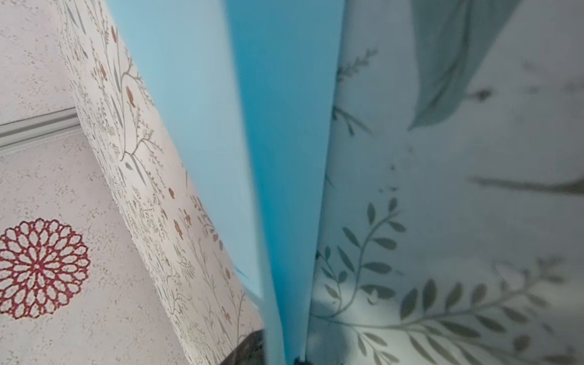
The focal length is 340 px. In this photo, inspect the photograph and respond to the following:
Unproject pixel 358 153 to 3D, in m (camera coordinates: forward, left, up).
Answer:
(0.086, -0.017, 0.007)

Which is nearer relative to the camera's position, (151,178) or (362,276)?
(362,276)

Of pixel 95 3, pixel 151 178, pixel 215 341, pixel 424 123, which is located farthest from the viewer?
pixel 215 341

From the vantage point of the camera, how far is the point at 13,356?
1.821 ft

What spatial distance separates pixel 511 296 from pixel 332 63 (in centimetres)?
5.9

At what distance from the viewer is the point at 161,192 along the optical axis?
28.3 cm

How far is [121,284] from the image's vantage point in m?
0.66

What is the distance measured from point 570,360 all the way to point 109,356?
2.396 feet

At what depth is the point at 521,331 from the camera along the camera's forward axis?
0.07 meters

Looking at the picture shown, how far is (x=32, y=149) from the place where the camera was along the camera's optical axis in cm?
66.0

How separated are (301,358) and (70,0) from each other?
1.120 feet

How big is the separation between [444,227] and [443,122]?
2.2 centimetres

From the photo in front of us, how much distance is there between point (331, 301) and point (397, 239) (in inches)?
1.85

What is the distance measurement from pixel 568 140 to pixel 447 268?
0.116ft

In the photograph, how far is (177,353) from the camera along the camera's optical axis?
26.07 inches

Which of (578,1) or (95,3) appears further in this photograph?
(95,3)

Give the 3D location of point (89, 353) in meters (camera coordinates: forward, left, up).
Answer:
(0.602, 0.373, -0.295)

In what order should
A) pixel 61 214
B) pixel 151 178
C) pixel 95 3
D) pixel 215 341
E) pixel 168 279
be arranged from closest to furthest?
pixel 95 3, pixel 151 178, pixel 215 341, pixel 168 279, pixel 61 214

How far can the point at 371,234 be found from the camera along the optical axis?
9.3 centimetres

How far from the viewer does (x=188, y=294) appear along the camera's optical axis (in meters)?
0.35

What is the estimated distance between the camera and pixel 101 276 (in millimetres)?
646

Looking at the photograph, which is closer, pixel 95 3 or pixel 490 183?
pixel 490 183

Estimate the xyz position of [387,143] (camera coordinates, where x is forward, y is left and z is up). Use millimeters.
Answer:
(78, -21, 8)
